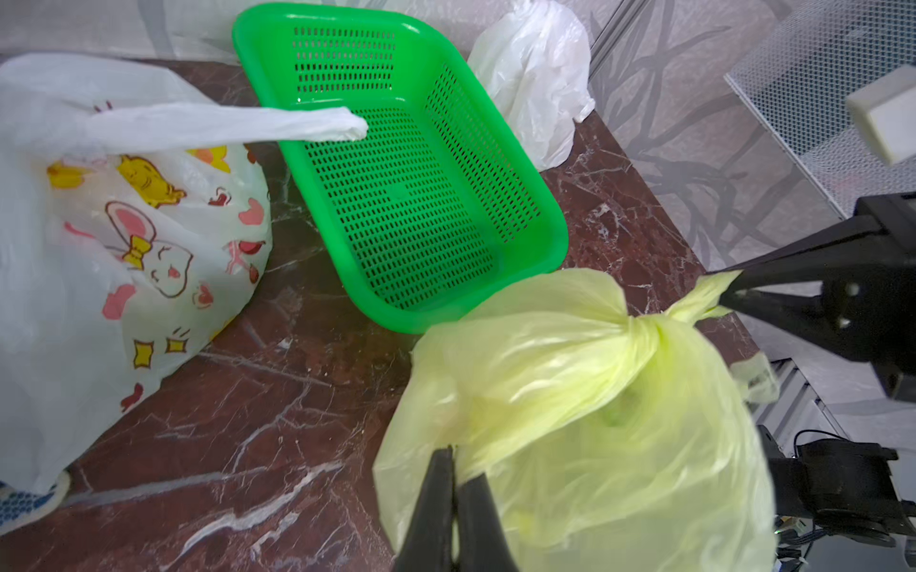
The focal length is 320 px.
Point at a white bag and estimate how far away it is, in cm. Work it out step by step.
Location: (529, 58)
Edge pixels: (497, 108), (589, 48)
Apparent size = √((589 − 497)² + (108 − 48)²) = 110 px
Physical size ≈ 13.5 cm
Distance = focal length × physical size ÷ apparent size = 320 × 13.5 ÷ 110 = 39.3 cm
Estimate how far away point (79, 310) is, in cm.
18.1
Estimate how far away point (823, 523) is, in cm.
36.7
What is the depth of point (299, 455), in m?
0.277
